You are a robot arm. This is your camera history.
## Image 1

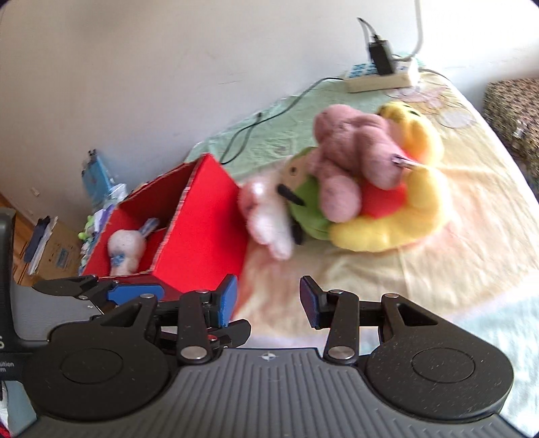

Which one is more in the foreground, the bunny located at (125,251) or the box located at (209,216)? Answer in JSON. {"answer": "box"}
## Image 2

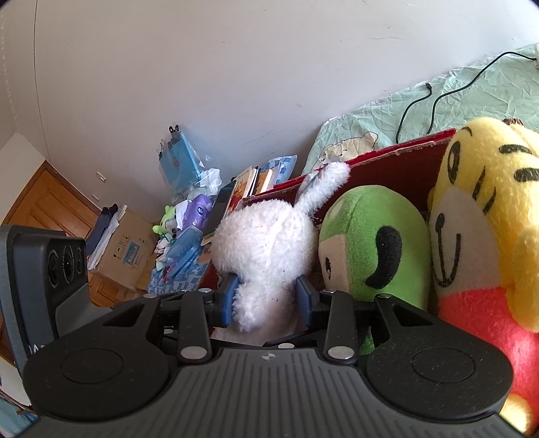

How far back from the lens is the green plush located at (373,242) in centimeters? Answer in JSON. {"answer_cm": 11.6}
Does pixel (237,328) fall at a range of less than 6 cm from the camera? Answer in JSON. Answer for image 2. {"answer": false}
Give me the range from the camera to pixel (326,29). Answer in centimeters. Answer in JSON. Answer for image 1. {"answer_cm": 48.5}
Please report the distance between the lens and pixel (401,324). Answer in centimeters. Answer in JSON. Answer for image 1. {"answer_cm": 6.4}
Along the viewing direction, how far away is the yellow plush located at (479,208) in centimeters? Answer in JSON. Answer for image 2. {"answer_cm": 7.6}
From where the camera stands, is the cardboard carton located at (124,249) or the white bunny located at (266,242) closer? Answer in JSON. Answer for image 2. {"answer": "white bunny"}
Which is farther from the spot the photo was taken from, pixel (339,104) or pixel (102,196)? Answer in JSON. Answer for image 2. {"answer": "pixel (102,196)"}
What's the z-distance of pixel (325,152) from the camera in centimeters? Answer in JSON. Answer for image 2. {"answer_cm": 51.4}
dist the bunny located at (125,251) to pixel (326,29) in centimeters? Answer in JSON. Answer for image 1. {"answer_cm": 67.1}
